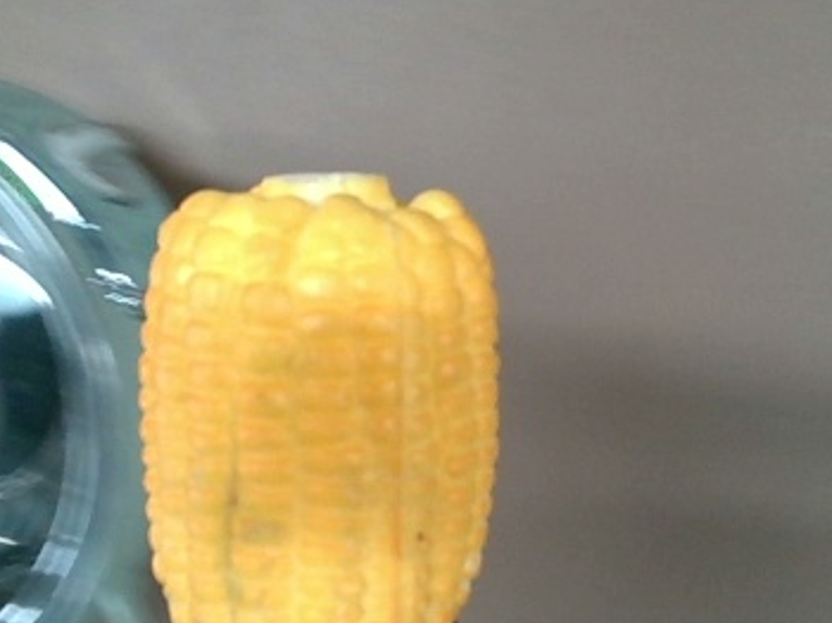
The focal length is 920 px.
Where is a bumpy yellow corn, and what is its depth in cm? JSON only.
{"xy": [319, 338], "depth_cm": 11.6}
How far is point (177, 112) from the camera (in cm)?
42.3
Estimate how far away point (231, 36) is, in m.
0.416
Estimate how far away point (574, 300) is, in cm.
41.4
